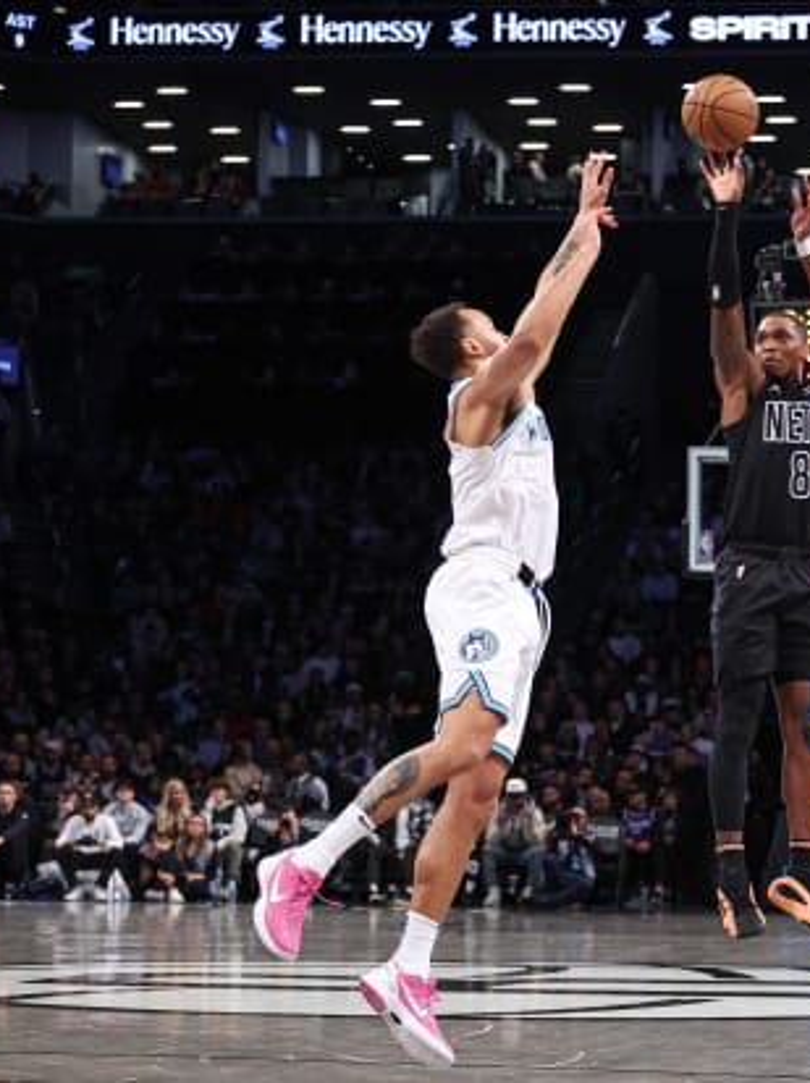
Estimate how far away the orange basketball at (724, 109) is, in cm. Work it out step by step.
Edges: (720, 73), (720, 154)
Physical span ≈ 26.1 cm
Apparent span = 154 - 73 = 81 px
Focal length ≈ 2600 px
Distance = focal length × physical span / apparent span = 2600 × 26.1 / 81 = 837.8 cm
